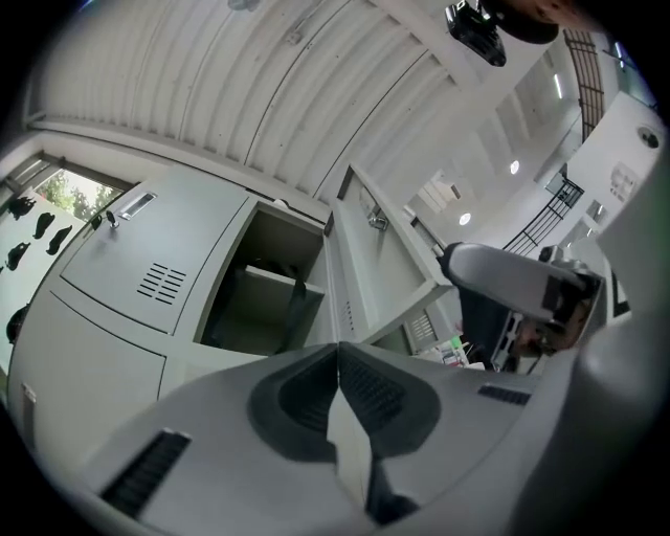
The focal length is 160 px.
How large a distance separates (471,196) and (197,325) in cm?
591.7

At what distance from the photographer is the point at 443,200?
4101 mm

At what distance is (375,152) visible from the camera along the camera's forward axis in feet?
4.058

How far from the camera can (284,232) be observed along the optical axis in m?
0.513

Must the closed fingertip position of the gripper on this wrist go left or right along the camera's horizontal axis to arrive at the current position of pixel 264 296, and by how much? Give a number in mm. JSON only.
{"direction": "left", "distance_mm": 197}

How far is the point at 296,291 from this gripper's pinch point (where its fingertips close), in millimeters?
248

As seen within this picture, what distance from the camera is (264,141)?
1052mm

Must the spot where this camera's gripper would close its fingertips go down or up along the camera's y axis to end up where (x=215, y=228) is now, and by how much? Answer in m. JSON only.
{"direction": "up", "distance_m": 0.140}

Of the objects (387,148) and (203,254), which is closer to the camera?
(203,254)

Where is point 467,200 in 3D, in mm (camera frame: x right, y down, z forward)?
(3957, -2068, 3780)

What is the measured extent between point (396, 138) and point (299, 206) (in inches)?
43.02

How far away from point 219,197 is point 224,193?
3.1 cm

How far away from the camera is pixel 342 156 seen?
4.094 feet

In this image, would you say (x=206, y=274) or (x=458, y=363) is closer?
(x=206, y=274)

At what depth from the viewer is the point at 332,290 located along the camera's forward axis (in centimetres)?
38.9

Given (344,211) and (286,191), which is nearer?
(344,211)

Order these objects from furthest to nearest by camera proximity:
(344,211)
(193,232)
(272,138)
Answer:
1. (272,138)
2. (344,211)
3. (193,232)

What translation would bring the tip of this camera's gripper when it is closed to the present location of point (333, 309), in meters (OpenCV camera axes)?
(-0.016, 0.041, 0.246)

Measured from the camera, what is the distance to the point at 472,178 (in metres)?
3.195

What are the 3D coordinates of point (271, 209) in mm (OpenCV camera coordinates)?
(-206, -185, 461)

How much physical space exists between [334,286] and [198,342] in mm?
303

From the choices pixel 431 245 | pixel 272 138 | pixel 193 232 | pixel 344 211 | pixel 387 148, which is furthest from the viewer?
pixel 387 148

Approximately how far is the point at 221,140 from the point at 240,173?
39.1 cm

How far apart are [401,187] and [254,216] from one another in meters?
1.366

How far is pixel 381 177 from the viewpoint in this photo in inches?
56.11

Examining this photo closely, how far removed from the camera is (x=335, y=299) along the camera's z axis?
14.61 inches

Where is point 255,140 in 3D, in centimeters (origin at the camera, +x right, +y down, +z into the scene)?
(-68.1, -107.5, 102.8)
